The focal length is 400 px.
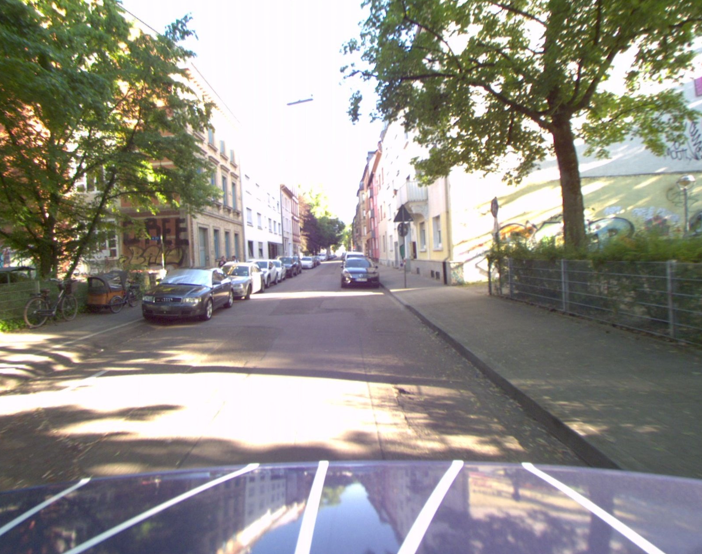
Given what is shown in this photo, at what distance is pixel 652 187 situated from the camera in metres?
15.8

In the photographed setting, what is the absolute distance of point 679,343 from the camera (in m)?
5.56

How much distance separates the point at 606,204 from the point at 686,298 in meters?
11.9

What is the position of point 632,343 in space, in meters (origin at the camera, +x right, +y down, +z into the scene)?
(4.14, 0.97, 6.25)

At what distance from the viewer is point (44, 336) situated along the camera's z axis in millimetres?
8951

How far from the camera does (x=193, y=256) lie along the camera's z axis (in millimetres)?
19857

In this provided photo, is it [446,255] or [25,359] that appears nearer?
[25,359]

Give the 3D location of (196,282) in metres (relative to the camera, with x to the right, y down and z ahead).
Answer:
(-4.53, 0.15, 11.24)

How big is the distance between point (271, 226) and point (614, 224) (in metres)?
33.0

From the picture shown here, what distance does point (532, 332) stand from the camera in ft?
25.0

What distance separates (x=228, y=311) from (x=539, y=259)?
9395mm

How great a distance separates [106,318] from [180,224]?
9041mm

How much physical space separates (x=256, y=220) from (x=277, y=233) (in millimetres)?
10929

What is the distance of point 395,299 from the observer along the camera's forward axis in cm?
1458

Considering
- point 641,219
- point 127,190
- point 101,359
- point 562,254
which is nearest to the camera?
point 101,359

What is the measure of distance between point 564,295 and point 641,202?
35.4 ft

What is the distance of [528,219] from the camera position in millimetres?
15817

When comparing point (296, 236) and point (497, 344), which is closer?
point (497, 344)

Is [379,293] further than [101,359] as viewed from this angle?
Yes

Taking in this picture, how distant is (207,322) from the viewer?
10.6 metres

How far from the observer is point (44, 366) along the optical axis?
6523mm

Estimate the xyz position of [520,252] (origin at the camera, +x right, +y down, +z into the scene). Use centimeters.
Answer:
(411, -61, 1005)

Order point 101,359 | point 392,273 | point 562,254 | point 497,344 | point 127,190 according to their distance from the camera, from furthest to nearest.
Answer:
point 392,273 → point 127,190 → point 562,254 → point 101,359 → point 497,344
